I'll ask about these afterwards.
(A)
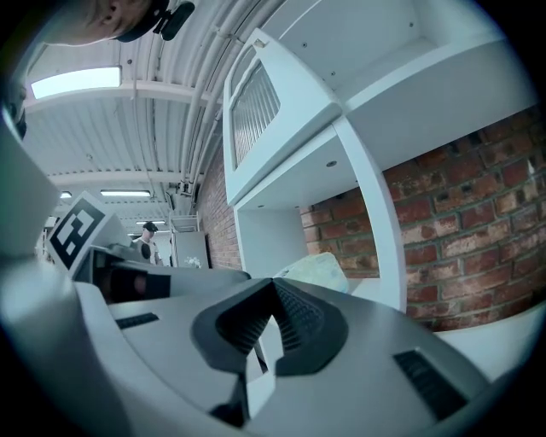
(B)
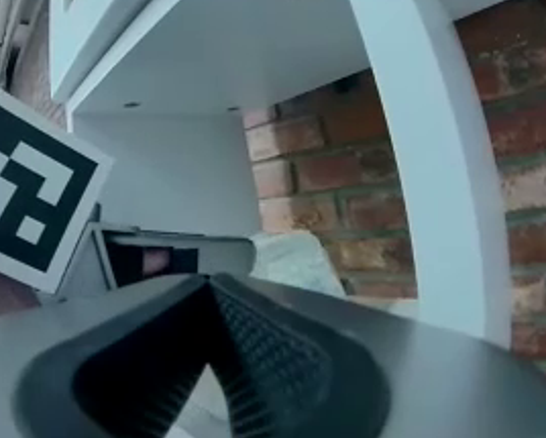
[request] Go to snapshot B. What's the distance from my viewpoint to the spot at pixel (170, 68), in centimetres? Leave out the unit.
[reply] 18.1
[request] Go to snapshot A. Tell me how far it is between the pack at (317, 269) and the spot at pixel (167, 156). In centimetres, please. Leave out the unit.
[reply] 293.8
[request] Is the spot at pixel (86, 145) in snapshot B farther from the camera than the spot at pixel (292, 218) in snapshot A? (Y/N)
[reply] N
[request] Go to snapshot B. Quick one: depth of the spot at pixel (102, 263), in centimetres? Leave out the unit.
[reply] 12.1
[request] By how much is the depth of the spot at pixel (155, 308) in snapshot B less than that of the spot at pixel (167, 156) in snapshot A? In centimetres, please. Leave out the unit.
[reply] 181.1
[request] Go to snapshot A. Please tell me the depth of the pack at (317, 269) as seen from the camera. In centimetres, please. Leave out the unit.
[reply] 23.1
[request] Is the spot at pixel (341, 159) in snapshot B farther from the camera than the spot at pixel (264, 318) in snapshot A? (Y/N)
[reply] Y
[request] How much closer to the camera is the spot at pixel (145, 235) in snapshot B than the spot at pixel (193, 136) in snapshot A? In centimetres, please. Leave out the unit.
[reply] 145.6
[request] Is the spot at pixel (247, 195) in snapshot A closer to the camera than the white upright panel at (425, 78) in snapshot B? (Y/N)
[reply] N
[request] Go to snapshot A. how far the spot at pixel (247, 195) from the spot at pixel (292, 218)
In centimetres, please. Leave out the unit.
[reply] 19.7
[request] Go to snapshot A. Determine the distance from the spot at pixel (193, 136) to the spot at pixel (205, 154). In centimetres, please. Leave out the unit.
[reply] 36.7
